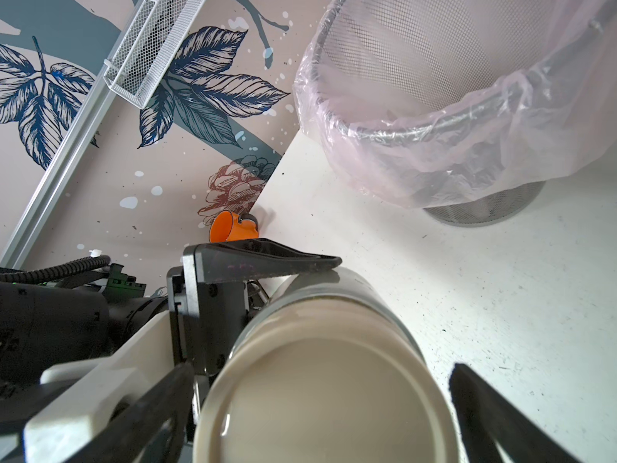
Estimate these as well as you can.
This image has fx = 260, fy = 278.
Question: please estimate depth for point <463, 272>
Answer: The camera is 36.9 centimetres from point <463, 272>.

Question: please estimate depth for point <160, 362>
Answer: The camera is 14.3 centimetres from point <160, 362>.

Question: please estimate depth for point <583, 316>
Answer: The camera is 28.3 centimetres from point <583, 316>.

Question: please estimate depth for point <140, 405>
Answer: The camera is 7.5 centimetres from point <140, 405>.

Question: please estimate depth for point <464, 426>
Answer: The camera is 8.4 centimetres from point <464, 426>.

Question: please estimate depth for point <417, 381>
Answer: The camera is 7.6 centimetres from point <417, 381>.

